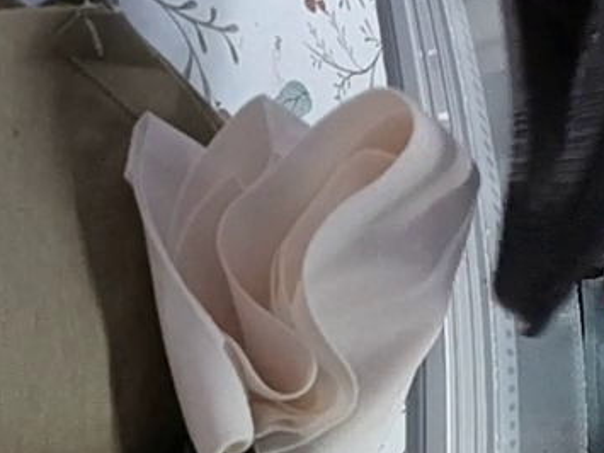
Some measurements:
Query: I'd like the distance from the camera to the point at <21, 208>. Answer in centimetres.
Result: About 7.5 cm from the camera.
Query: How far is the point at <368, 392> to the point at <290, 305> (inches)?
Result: I get 0.8 in.
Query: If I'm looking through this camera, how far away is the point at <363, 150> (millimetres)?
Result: Close to 90 mm.
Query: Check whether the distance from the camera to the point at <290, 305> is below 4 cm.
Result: No
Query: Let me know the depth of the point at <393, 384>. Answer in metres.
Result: 0.097 m.
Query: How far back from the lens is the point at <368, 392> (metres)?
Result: Somewhere near 0.096 m.
